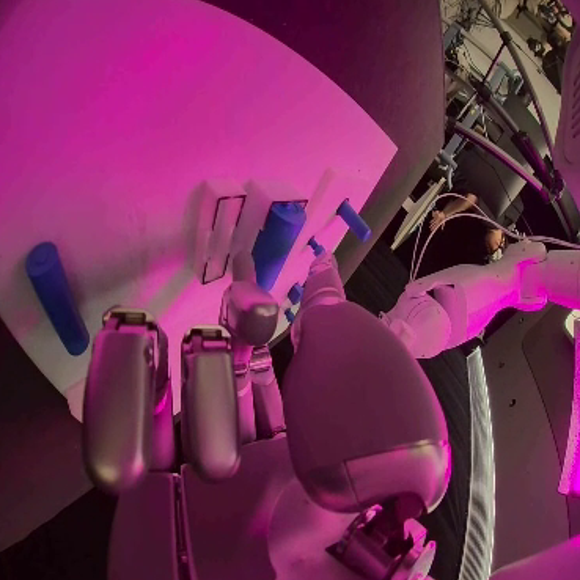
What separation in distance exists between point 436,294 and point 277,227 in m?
0.320

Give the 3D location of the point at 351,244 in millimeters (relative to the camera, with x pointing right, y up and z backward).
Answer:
(136, 82, -457)

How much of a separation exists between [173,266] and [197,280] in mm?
28

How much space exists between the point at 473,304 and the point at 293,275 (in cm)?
30.4

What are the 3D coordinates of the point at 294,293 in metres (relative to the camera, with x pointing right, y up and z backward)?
(0.007, -0.004, -0.303)

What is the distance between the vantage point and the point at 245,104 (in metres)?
0.089

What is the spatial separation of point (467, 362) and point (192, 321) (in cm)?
369.3

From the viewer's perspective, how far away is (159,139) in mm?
70

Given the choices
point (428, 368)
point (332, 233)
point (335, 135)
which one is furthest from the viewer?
point (428, 368)

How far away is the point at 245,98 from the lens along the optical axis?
0.284ft

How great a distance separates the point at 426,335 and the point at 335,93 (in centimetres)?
29.9

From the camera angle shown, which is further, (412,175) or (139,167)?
(412,175)

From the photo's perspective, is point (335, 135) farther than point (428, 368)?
No

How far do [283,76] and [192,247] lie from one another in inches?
3.75

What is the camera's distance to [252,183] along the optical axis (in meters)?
0.126

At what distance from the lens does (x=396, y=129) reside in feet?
0.737

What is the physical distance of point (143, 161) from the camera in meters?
0.071

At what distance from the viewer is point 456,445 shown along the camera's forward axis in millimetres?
1439

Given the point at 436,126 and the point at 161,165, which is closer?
the point at 161,165

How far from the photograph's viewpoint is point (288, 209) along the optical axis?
136mm

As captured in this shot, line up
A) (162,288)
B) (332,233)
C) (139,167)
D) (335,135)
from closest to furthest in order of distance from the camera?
(139,167)
(162,288)
(335,135)
(332,233)

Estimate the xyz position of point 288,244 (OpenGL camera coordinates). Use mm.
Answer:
(-1, 25, -143)

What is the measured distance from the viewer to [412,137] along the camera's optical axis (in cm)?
28.2
